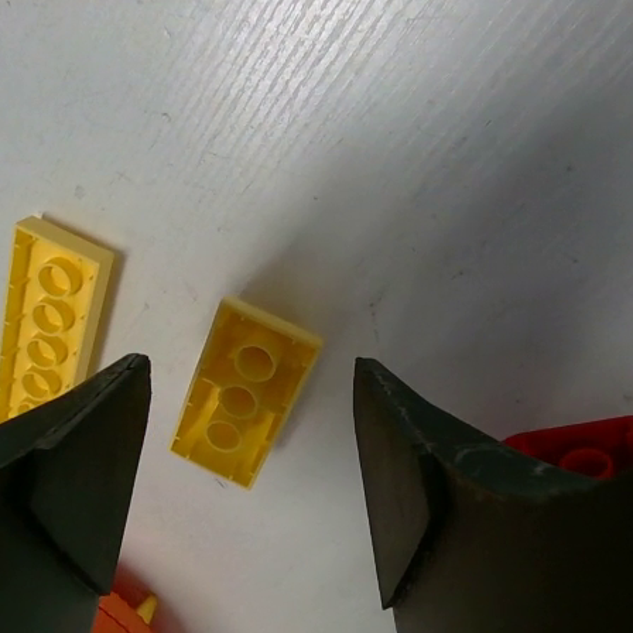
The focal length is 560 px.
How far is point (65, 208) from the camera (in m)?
0.185
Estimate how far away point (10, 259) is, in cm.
18.4
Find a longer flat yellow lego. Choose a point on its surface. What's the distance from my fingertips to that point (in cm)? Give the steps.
Where the fingertips would meet: at (249, 367), depth ≈ 14.9 cm
Longer flat yellow lego: at (51, 321), depth ≈ 19.8 cm
Ahead = object depth - fingertip depth = 19.8 - 14.9 = 4.9 cm
Right of the fingertips ≈ -7.3 cm
Down from the fingertips ≈ -1.1 cm
Distance = √(ahead² + right² + down²) = √(4.9² + (-7.3)² + (-1.1)²) = 8.9 cm
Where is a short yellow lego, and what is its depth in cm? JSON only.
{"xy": [245, 410], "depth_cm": 17.7}
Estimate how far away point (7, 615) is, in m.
0.075
